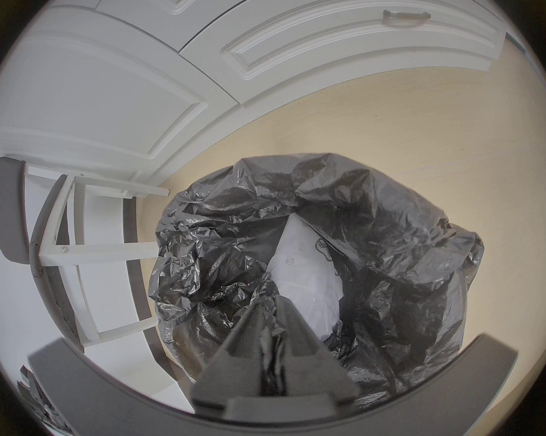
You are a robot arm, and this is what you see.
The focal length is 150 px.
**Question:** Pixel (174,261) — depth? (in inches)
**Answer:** 4.4

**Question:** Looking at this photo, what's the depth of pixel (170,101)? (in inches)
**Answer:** 9.4

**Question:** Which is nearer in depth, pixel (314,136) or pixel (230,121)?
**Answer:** pixel (314,136)

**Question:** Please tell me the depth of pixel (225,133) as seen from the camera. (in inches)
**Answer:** 16.2

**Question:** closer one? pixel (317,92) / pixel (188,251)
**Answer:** pixel (188,251)

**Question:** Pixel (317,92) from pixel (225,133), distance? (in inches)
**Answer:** 11.0

